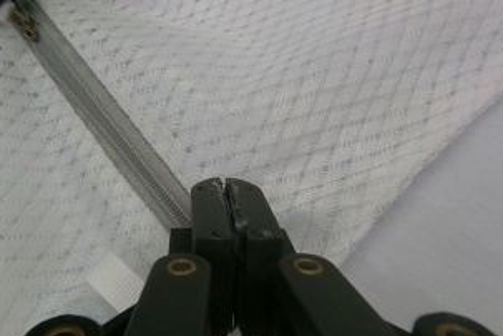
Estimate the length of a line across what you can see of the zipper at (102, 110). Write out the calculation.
True size ≈ 1.3 cm
Endpoints: (86, 124), (115, 101)
Size in the image = sqrt((115 - 86)^2 + (124 - 101)^2) = 37 px
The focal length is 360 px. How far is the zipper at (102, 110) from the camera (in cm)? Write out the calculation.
Distance = focal length * true size / size in the image = 360 * 1.3 / 37 = 12.6 cm
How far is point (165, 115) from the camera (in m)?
0.122
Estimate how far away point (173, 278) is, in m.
0.066
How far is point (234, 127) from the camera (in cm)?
12.7
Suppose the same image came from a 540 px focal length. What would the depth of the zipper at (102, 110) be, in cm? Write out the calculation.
Distance = focal length * true size / size in the image = 540 * 1.3 / 37 = 19.0 cm
